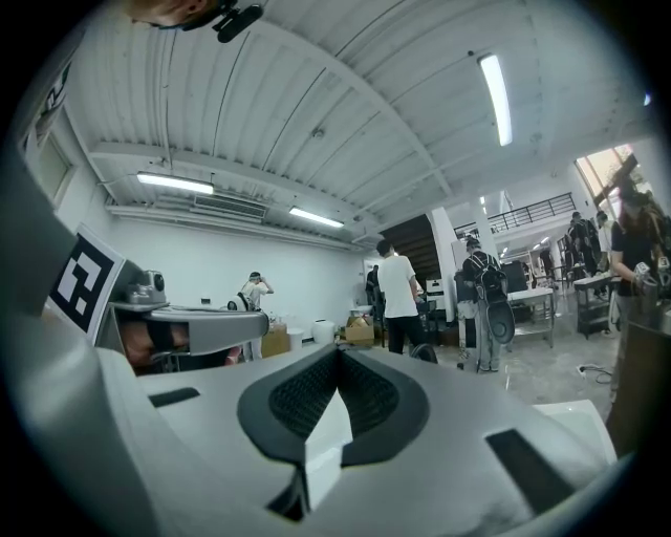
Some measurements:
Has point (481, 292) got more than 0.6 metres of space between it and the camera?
Yes.

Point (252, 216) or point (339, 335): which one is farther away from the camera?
Point (339, 335).

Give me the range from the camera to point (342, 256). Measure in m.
4.78 metres.

